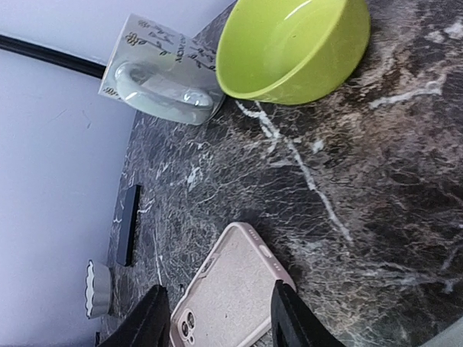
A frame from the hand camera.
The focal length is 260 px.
Depth of the black phone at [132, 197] from the viewer? No need to be exact. Answer: 44 cm.
How much does the wrist need to advance for the fingertips to be even with the beige case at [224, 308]? No need to be exact. Answer: 5 cm.
The beige case: lateral and vertical shift needed to align the TCP? No need to be exact. Answer: 0 cm right, then 9 cm down.
The black phone - right of the hand or not? Reply YES or NO. Answer: NO.
